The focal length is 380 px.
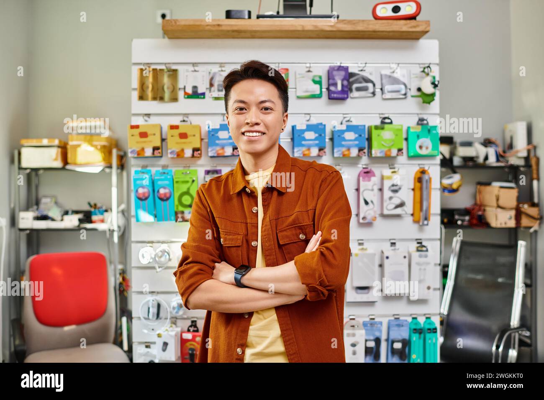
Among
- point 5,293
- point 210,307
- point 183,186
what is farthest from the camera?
point 5,293

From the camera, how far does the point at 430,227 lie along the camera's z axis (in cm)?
279

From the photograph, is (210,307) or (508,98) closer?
(210,307)

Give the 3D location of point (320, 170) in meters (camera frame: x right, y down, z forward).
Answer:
(0.15, -0.09, 1.21)

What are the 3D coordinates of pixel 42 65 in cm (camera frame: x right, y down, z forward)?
(-218, -128, 357)

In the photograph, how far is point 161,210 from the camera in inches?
106

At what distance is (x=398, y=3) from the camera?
103 inches

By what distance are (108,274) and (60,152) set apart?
1282 millimetres

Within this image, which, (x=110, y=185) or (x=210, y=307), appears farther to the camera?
(x=110, y=185)

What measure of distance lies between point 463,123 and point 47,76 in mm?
3923

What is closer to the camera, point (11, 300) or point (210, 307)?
point (210, 307)

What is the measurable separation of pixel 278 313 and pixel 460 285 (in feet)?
7.77

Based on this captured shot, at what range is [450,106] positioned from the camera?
11.5 ft

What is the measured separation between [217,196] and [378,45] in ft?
6.98

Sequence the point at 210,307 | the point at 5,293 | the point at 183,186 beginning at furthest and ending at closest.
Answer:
the point at 5,293 → the point at 183,186 → the point at 210,307

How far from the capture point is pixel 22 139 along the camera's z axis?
3.25m

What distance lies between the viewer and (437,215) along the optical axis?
9.17ft

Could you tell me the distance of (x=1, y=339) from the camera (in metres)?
3.11

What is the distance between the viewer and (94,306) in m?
2.44

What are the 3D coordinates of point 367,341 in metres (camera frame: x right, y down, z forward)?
(0.69, 1.02, 2.72)

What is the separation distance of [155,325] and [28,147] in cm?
183

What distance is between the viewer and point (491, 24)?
3438 millimetres

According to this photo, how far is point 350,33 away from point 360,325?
6.81 feet
